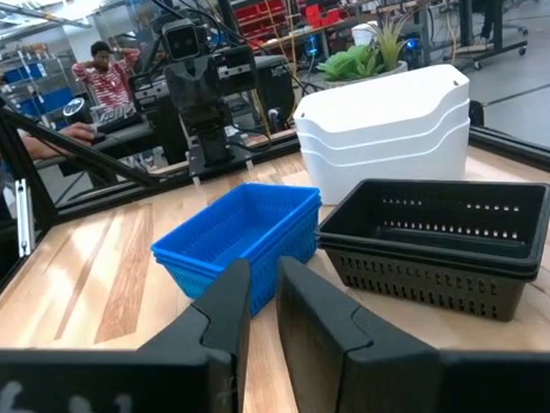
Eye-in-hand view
The lateral move that lines the hand up with the black basket at pixel 442,220 is 18.7 cm to the right.
The side of the gripper that the white basket at pixel 381,129 is on is the right.
Ignoring sideways offset, the black basket at pixel 442,220 is ahead of the fingertips along the gripper's axis by 24.2 cm.
The z-distance from the camera to the white basket at pixel 381,129 is 45.0 cm.
